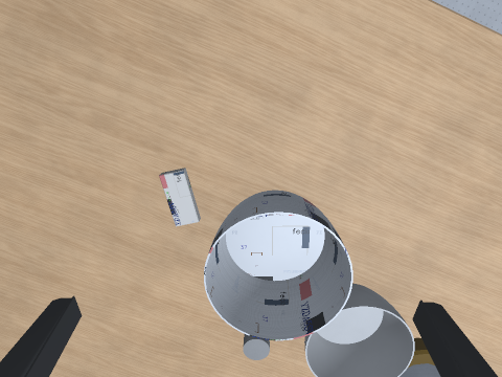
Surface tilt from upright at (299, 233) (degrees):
90
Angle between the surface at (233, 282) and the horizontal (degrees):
81
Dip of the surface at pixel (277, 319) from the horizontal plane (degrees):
88
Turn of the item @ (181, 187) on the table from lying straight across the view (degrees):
77
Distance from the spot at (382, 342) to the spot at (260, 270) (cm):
15.5
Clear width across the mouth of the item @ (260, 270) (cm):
11.7
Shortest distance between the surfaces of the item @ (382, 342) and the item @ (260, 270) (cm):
1.3
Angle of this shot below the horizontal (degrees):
72
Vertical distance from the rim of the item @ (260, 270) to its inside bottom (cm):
7.4
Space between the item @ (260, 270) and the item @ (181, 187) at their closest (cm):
2.4
